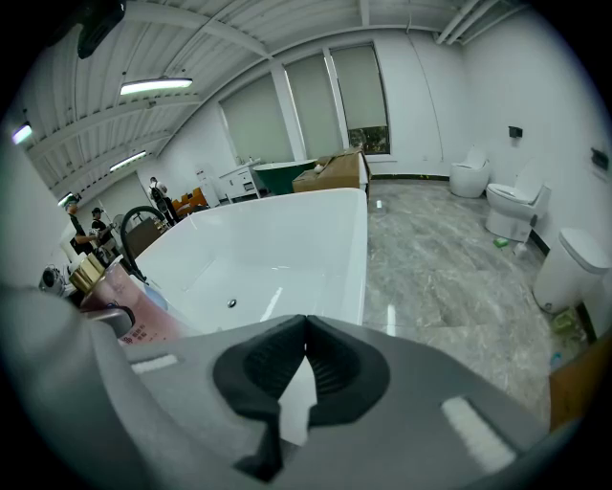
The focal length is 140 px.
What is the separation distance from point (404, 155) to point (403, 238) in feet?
6.66

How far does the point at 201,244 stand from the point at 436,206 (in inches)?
102.08

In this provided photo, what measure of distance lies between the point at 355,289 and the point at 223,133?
4.25 m

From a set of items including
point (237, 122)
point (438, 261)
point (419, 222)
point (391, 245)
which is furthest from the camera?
point (237, 122)

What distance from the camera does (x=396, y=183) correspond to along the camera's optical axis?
2.18m

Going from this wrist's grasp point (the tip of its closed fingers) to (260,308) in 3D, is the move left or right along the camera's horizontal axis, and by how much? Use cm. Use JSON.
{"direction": "left", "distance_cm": 26.0}

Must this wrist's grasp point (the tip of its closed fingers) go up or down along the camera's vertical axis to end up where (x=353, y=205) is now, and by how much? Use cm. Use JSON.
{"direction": "up", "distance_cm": 22.2}

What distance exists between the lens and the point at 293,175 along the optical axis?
7.777 feet

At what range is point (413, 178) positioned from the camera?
221.9cm

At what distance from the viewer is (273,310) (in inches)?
28.84

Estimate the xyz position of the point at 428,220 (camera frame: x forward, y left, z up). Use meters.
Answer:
(1.203, -1.223, 0.229)

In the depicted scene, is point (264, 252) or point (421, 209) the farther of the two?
point (421, 209)

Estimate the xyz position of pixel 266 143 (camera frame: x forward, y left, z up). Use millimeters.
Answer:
(2770, 919, 2221)

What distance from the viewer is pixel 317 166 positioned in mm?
1654

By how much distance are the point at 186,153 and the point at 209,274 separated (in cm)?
472.9

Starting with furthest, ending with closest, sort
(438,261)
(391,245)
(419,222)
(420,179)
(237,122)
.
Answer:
(237,122), (420,179), (419,222), (391,245), (438,261)

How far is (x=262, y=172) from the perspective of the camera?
2434 millimetres

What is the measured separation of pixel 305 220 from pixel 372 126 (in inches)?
104.41

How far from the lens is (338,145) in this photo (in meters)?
2.47

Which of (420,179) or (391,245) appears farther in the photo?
(420,179)

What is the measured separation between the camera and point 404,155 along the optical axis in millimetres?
2064

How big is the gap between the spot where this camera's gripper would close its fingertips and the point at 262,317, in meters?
0.74

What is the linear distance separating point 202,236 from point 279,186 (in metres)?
1.78

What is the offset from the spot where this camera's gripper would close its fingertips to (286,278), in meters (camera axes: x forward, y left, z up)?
(0.784, 0.128, -0.172)

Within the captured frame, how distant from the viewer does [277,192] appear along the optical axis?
2714 millimetres

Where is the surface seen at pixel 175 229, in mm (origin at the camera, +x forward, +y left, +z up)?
(990, 1143, 121)
